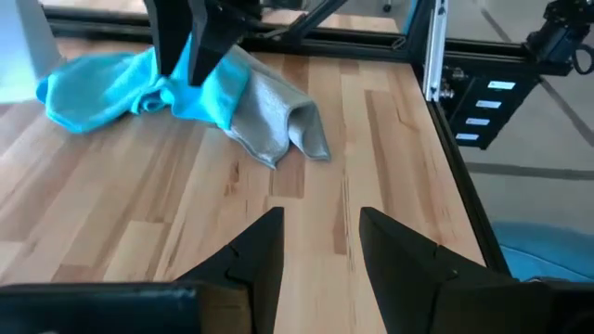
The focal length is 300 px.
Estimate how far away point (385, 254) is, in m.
0.083
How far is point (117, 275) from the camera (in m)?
0.268
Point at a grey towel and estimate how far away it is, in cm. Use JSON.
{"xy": [275, 121], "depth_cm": 38.0}
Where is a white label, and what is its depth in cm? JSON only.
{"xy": [496, 84], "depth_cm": 55.1}
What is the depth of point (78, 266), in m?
0.270
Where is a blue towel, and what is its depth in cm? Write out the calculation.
Location: (106, 84)
Opposite edges: (37, 88), (246, 82)
Size in the image = √((246 − 37)² + (88 − 82)²) = 209 px
Real size ≈ 28.0 cm
Depth = focal length × real size / size in the image = 300 × 28.0 / 209 = 40.2 cm
